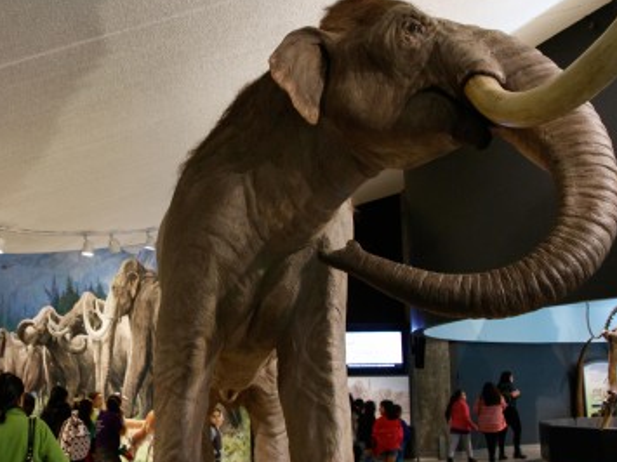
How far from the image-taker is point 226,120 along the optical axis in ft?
10.4

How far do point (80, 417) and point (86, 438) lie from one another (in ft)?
1.99

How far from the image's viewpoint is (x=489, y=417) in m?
12.3

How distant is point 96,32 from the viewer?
4.60m

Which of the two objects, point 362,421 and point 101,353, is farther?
point 101,353

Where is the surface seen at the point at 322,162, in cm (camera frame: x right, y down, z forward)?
(5, -25, 280)

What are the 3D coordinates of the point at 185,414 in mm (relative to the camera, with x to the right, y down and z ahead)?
(-516, 768, 3075)

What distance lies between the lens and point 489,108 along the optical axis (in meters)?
2.21

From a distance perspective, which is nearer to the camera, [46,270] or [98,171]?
[98,171]

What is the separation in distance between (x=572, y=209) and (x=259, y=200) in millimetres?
1234

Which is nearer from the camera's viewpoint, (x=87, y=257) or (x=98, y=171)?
(x=98, y=171)

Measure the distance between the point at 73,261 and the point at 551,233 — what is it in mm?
11097

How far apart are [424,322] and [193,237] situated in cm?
830

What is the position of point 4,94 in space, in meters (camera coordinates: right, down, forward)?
(-2.12, -0.95, 5.05)

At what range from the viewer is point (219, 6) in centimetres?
486

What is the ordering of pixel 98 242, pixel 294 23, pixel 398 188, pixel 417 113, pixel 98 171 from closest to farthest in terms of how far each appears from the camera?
1. pixel 417 113
2. pixel 294 23
3. pixel 98 171
4. pixel 98 242
5. pixel 398 188

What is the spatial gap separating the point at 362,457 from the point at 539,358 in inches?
313

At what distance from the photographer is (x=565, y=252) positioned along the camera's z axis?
2.01m

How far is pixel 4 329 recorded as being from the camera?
1116 centimetres

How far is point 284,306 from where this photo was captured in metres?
3.12

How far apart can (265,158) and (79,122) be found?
3551 mm

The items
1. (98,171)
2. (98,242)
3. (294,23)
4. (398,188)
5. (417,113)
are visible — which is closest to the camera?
(417,113)

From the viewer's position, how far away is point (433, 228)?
10.2 m
